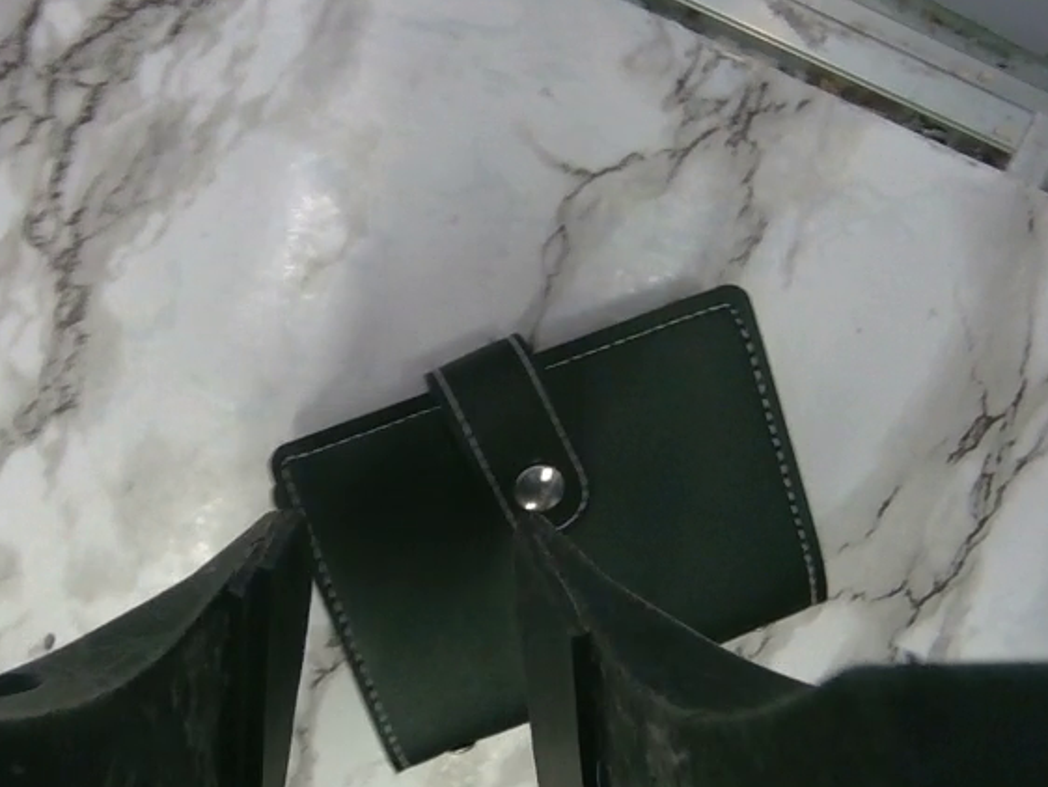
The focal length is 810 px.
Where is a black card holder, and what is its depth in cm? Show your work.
Pixel: (638, 413)
Edge pixels: (327, 606), (782, 422)
Size in pixels = sqrt((782 - 327)^2 + (606 - 422)^2) = 491 px
Physical size: about 10.6 cm
Distance = focal length * physical size / size in pixels = 810 * 10.6 / 491 = 17.5 cm
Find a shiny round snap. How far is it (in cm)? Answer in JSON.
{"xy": [539, 483], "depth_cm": 16.5}
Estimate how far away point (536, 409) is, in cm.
16.4
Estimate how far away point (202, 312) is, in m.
0.174
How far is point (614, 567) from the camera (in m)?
0.174
